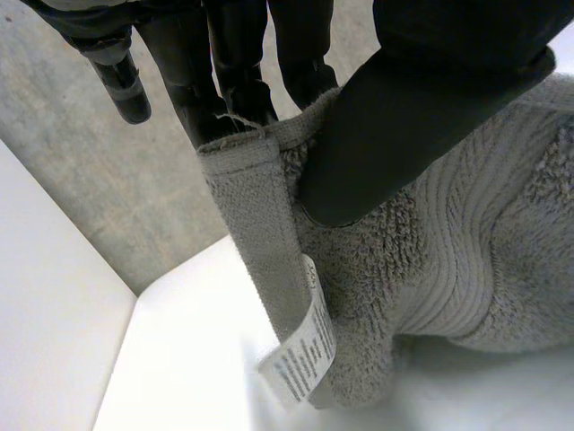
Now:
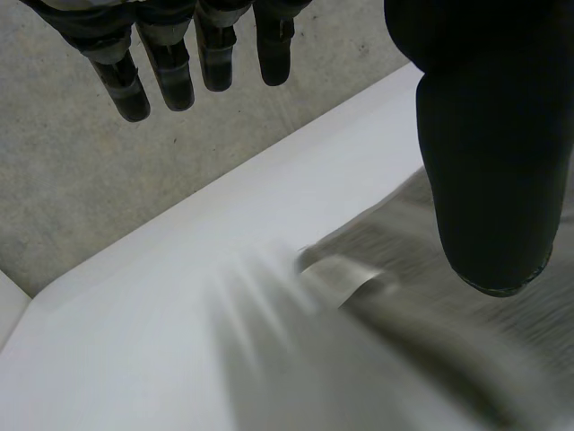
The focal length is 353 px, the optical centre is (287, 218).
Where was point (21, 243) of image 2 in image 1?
[130, 246]
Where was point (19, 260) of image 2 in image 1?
[127, 261]
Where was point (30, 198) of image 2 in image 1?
[139, 206]
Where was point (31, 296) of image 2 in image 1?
[137, 294]
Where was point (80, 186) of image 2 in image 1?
[180, 195]
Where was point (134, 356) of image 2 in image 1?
[258, 359]
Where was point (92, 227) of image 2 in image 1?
[189, 233]
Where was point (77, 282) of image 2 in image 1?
[179, 284]
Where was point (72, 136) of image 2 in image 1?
[175, 149]
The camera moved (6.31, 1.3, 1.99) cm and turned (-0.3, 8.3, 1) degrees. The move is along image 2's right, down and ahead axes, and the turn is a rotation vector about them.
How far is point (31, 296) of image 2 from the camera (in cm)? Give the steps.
Same point in image 1: (137, 294)
Lens distortion: small
Corrected for the turn = (137, 294) rotated by (0.3, -8.3, -1) degrees = (74, 301)
Shift in x = 74 - 31 = 43 px
Pixels from centre = 74 - 287 = -213 px
Depth = (focal length · move right - pixels from centre · move ahead) / shift = (353 · 6.31 - (-213) · 1.99) / 43 = (2227.43 - (-423.87)) / 43 = 2651.3 / 43 = 61.7 cm
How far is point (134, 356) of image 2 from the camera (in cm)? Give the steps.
Same point in image 1: (258, 359)
Lens distortion: small
Corrected for the turn = (258, 359) rotated by (0.3, -8.3, -1) degrees = (208, 361)
Shift in x = 208 - 134 = 74 px
Pixels from centre = 208 - 287 = -79 px
Depth = (focal length · move right - pixels from centre · move ahead) / shift = (353 · 6.31 - (-79) · 1.99) / 74 = (2227.43 - (-157.21)) / 74 = 2384.64 / 74 = 32.2 cm
